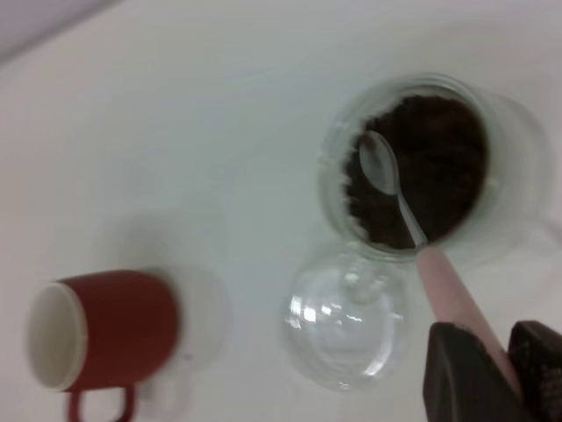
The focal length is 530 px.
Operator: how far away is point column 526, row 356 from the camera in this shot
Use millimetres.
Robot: 118 mm
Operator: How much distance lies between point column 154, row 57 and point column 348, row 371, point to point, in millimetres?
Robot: 320 mm
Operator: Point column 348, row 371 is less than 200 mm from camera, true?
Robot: no
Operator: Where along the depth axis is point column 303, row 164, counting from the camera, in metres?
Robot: 0.375 m
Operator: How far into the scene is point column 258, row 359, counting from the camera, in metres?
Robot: 0.385 m
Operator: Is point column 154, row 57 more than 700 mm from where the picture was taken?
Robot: no
